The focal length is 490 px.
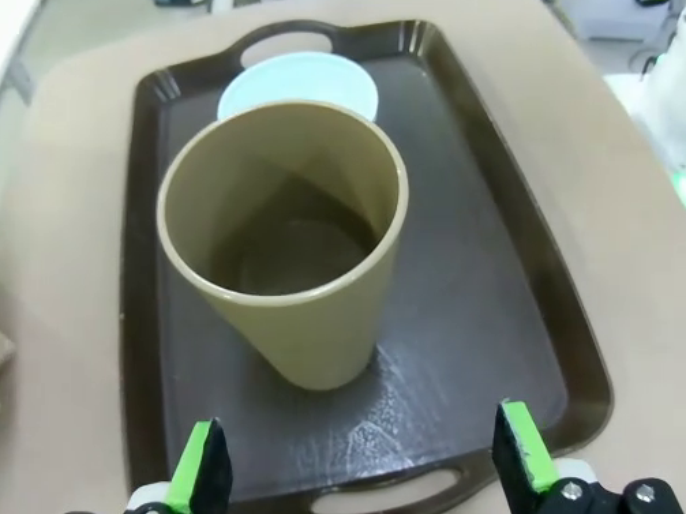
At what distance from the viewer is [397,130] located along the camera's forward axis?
15.43 inches

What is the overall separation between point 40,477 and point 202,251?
0.714 ft

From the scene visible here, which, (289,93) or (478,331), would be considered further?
(289,93)

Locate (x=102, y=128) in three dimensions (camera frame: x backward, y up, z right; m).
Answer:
(-0.420, 0.122, -0.225)

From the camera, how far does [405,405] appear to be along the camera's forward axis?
0.284 metres

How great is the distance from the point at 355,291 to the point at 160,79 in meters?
0.360

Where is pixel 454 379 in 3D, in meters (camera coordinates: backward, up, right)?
(-0.290, -0.074, 0.068)

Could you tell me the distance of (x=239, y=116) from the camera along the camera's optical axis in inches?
7.25

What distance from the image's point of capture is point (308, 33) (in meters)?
0.434

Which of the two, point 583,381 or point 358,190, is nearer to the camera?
point 358,190

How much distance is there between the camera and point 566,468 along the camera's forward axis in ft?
0.324

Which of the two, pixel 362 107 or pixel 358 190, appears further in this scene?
pixel 362 107

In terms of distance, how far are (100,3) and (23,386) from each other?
2.621 m

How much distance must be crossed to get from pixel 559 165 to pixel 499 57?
0.461ft

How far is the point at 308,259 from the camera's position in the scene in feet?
1.080

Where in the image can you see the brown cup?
[291,239]

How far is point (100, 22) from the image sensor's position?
2.091 metres

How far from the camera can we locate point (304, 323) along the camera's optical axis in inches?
6.46
